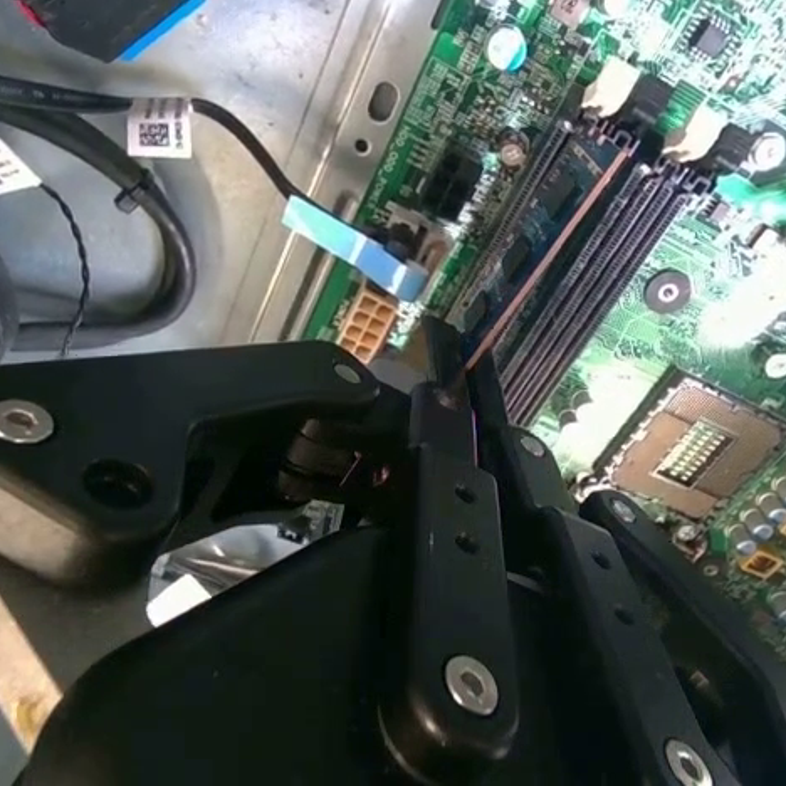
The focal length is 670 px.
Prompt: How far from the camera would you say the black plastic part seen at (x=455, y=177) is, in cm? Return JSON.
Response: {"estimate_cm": 14.5}

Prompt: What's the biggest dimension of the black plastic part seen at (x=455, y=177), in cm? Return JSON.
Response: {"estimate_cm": 1.6}

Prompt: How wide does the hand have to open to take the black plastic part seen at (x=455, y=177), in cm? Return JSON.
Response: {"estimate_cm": 1.0}

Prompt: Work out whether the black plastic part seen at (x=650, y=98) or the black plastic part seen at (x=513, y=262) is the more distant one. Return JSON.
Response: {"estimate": "black plastic part seen at (x=513, y=262)"}

